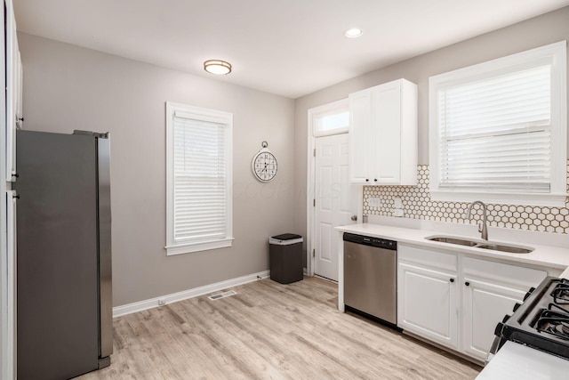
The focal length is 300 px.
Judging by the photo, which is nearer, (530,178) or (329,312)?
(530,178)

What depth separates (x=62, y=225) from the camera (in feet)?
6.95

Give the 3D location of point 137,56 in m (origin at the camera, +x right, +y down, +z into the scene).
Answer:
(-1.56, -1.41, 3.20)

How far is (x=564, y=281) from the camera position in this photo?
55.7 inches

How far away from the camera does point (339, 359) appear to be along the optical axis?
7.82ft

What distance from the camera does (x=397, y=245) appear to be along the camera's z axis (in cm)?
279

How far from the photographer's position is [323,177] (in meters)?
4.43

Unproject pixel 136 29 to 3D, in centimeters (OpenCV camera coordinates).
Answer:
(-131, -141, 266)

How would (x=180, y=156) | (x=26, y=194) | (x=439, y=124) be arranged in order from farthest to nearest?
(x=180, y=156)
(x=439, y=124)
(x=26, y=194)

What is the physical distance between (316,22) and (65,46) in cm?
238

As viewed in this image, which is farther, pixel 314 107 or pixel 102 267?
pixel 314 107

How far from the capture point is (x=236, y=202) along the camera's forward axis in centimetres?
416

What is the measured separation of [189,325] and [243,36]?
2.82 m

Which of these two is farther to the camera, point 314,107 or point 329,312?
point 314,107

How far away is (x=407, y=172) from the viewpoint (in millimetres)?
3143

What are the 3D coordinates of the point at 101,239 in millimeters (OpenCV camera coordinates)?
(-1378, 375, 2275)

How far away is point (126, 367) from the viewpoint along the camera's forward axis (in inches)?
91.0

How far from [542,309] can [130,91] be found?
3.69m

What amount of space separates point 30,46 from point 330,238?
12.8 feet

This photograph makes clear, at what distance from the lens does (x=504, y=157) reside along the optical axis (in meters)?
2.65

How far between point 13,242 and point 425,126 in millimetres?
3495

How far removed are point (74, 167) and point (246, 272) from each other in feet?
8.79

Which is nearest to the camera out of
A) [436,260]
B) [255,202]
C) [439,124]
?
[436,260]
